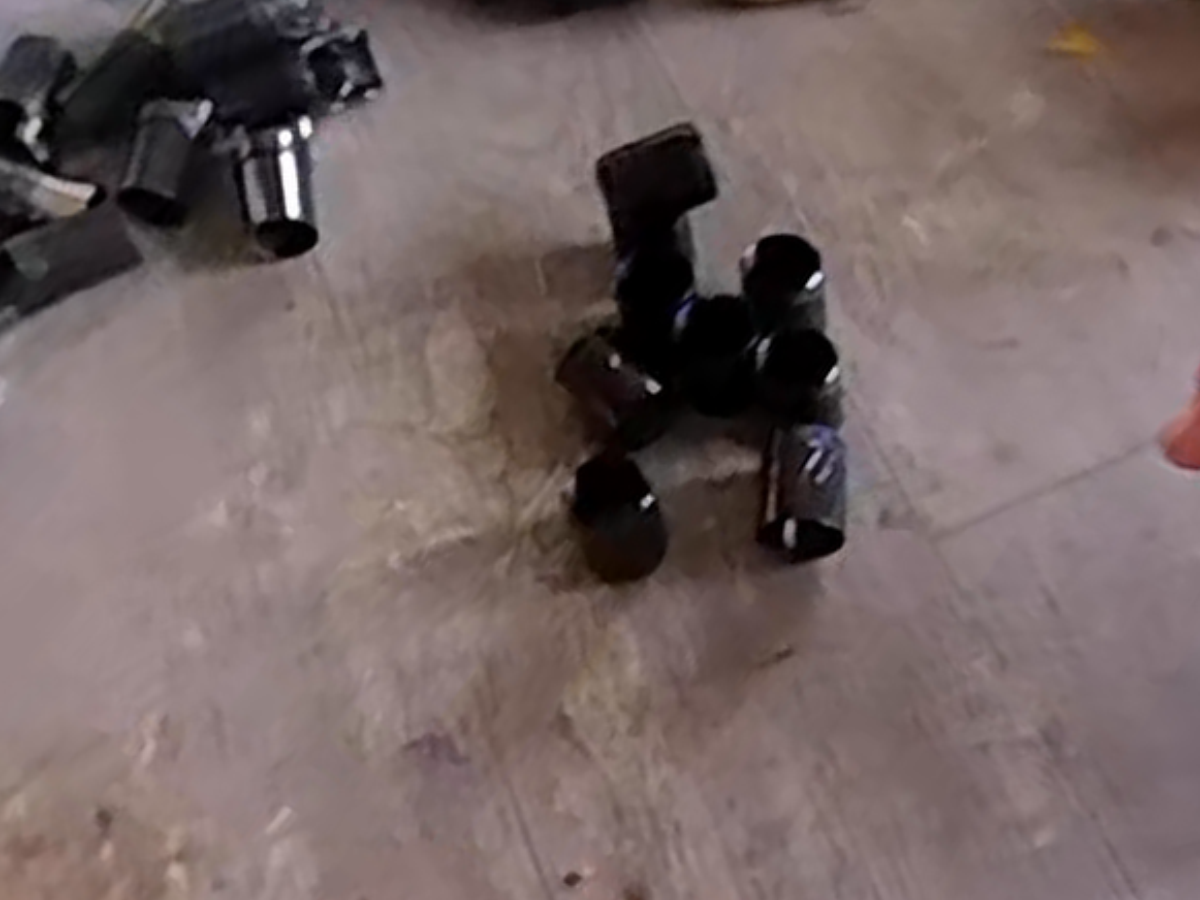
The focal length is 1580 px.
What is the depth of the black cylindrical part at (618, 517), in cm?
40.4
